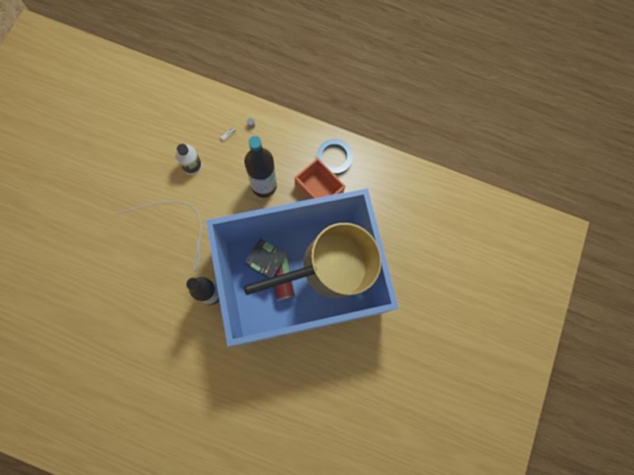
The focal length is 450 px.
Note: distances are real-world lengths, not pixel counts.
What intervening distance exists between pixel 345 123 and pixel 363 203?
1.131m

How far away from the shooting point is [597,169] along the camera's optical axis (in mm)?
2172

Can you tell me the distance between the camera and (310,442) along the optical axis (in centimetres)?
118.1

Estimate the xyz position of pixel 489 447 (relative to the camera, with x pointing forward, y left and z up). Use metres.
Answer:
(1.197, -0.456, -0.557)

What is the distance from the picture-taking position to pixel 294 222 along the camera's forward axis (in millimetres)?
1221

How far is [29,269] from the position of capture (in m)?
1.250

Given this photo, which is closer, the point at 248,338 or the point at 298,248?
the point at 248,338

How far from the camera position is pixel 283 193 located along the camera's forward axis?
1330mm

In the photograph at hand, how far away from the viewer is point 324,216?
1234 mm

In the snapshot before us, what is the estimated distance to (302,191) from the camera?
1.317 meters

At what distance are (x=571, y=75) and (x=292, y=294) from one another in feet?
6.484

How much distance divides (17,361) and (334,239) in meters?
0.900

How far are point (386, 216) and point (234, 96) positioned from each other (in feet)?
1.944

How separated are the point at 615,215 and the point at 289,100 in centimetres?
163.5

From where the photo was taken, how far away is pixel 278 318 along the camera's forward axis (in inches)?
49.05

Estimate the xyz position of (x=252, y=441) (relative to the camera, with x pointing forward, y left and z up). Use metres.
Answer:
(1.176, 0.168, -0.531)

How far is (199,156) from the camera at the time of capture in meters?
1.345

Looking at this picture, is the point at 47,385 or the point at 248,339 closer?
the point at 248,339

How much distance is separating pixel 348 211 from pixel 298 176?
0.175 m

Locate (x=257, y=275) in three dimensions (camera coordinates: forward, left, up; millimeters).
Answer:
(1270, 166, -108)
